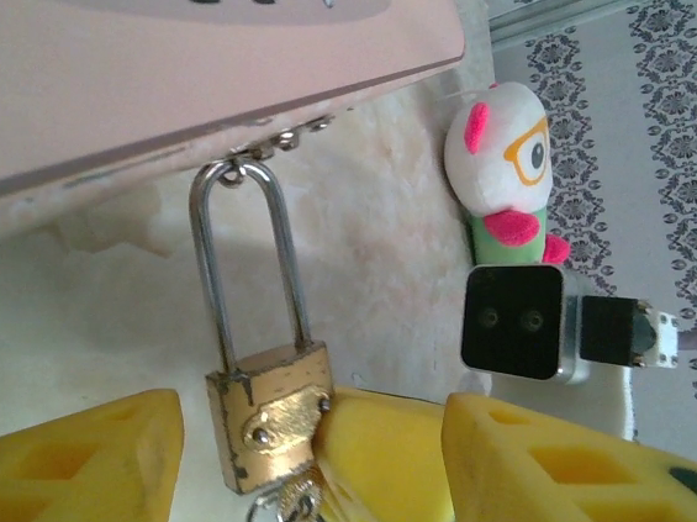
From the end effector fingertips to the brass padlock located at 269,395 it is 1.5 centimeters.
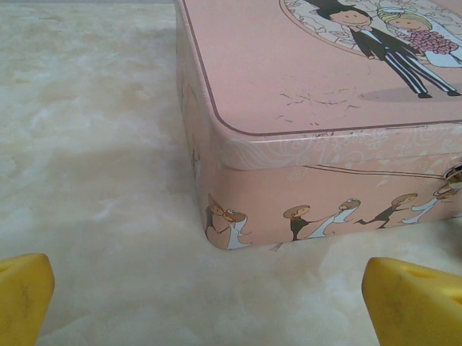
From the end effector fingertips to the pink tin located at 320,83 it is 9.2 centimeters.
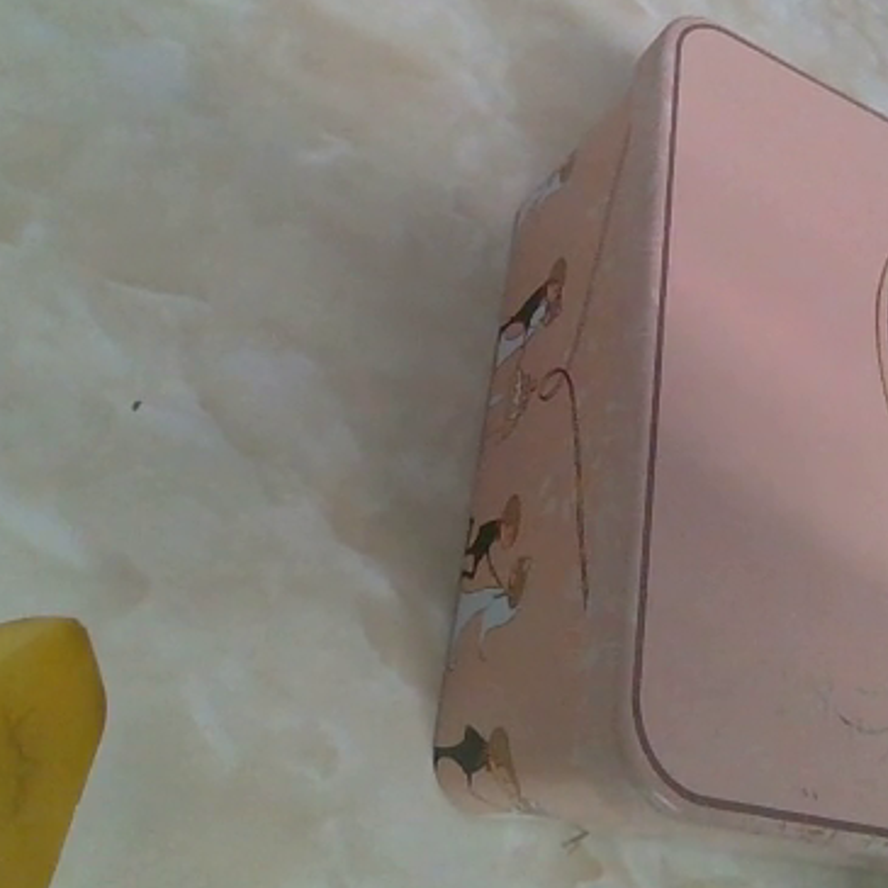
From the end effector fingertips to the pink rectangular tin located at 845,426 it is 12.1 centimeters.
